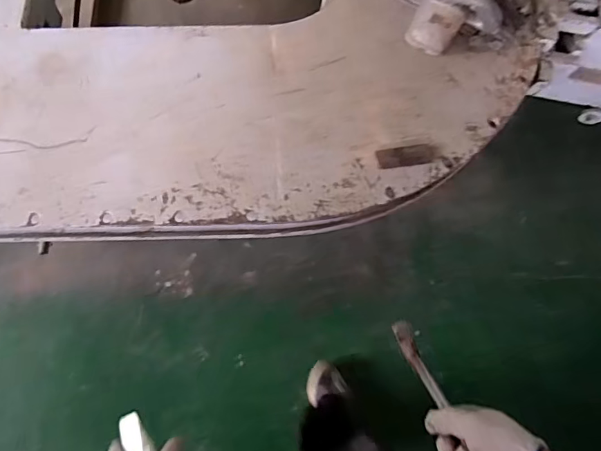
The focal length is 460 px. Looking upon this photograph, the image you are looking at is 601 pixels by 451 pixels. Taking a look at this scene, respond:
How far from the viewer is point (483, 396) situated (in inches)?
54.45

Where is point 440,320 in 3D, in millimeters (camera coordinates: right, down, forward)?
(396, 267, 1435)

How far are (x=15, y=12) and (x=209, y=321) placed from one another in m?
0.989

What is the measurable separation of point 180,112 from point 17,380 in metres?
0.985

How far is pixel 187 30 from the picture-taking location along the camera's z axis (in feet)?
3.457

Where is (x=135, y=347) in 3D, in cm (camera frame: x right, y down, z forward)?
(-49.7, 35.9, 137.6)

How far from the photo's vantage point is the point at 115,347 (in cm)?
137.6

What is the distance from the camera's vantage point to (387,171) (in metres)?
1.000

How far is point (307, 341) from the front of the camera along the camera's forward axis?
1.412 m

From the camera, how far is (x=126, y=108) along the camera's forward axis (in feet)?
3.215

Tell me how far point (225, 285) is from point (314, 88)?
0.681 meters

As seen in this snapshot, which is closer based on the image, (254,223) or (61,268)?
(254,223)

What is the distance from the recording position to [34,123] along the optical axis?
0.949 metres

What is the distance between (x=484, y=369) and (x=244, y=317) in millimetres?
683

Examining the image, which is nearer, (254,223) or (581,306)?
(254,223)

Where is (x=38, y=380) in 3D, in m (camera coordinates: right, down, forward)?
(-0.785, 0.456, 1.353)

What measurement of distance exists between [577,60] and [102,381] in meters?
1.553

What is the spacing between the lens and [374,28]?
1.086m

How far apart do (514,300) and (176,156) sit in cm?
102.3

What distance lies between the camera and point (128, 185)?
943mm

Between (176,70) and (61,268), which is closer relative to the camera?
(176,70)
